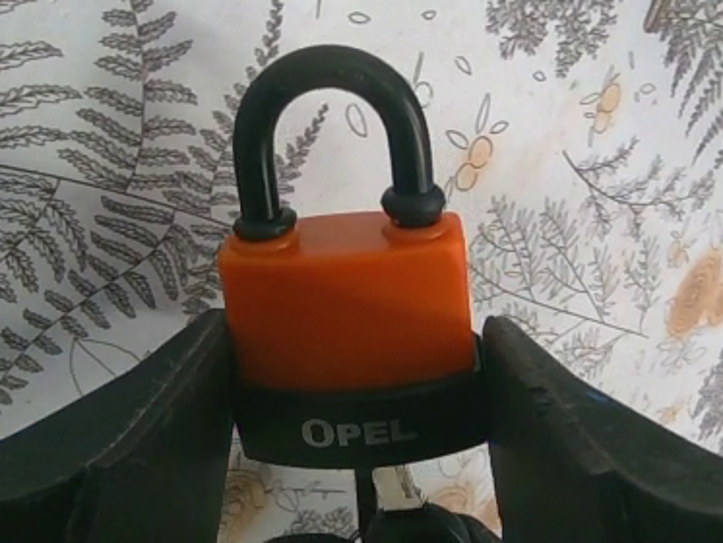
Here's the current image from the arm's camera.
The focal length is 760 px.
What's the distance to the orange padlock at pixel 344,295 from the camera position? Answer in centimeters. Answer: It's 12.6 cm away.
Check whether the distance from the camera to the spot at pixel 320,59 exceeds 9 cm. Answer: yes
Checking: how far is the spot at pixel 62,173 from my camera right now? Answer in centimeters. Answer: Maybe 13.6 cm.
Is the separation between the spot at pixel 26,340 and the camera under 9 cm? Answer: no
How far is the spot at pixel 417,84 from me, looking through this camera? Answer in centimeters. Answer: 18.4 cm.
